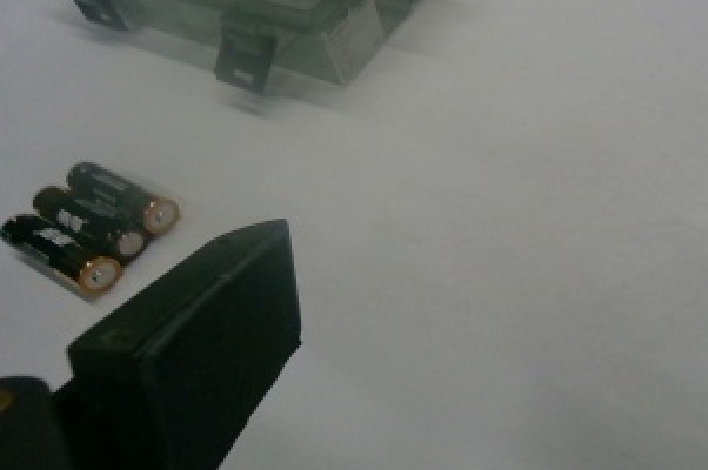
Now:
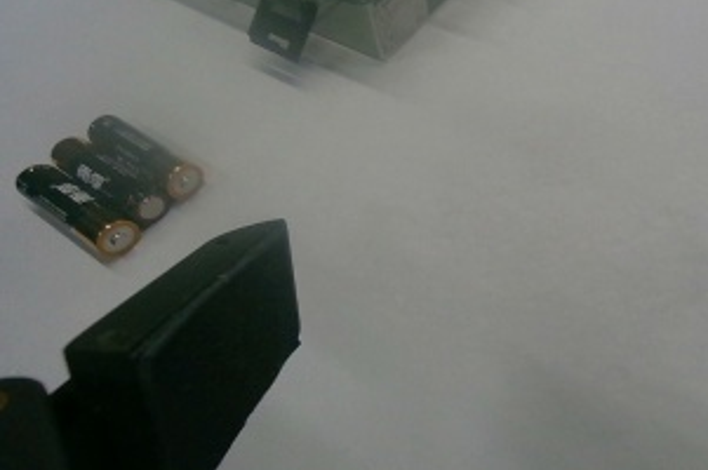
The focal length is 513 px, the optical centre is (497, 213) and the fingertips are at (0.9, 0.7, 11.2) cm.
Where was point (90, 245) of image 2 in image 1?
[73, 284]
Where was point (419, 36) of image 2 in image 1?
[378, 59]
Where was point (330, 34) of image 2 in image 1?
[291, 65]
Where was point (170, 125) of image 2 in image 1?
[144, 165]
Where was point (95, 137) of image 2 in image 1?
[73, 183]
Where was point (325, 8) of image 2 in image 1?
[285, 41]
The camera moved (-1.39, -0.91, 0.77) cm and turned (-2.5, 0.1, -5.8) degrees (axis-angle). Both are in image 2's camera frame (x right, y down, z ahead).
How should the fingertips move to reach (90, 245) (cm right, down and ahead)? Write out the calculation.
In image 1: (73, 284)
Lens distortion: small
Corrected for the turn = (73, 284) rotated by (2.5, -0.1, 5.8) degrees = (69, 218)
Parallax in y = 218 - 245 = -27 px
Pixels from centre = 218 - 213 = 5 px
Depth = (focal length * move down - pixels from centre * move ahead) / parallax = (513 * (-0.91) - 5 * 0.77) / (-27) = (-466.83 - 3.85) / (-27) = -470.68 / (-27) = 17.4 cm
Right of the camera: about -14.0 cm
Down from the camera: about 1.1 cm
From the fingertips = (right, down, depth) - fingertips = (-14.0, 1.1, 17.4) - (0.9, 0.7, 11.2) = (-14.9, 0.4, 6.2) cm
Between the fingers? no
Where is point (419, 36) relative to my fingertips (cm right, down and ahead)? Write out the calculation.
In image 1: (378, 59)
Lens distortion: small
Corrected for the turn = (378, 59) rotated by (2.5, -0.1, 5.8) degrees = (393, 23)
Parallax in x = 393 - 419 = -26 px
Pixels from centre = 393 - 497 = -104 px
Depth = (focal length * move right - pixels from centre * move ahead) / parallax = (513 * (-1.39) - (-104) * 0.77) / (-26) = (-713.07 - (-80.08)) / (-26) = -632.99 / (-26) = 24.3 cm
Right of the camera = (x - centre x) * depth / focal length = (419 - 497) * 24.3 / 513 = -3.7 cm
Down from the camera = (y - centre y) * depth / focal length = (36 - 213) * 24.3 / 513 = -8.4 cm
From the fingertips = (right, down, depth) - fingertips = (-3.7, -8.4, 24.3) - (0.9, 0.7, 11.2) = (-4.6, -9.1, 13.1) cm
Between the fingers? no
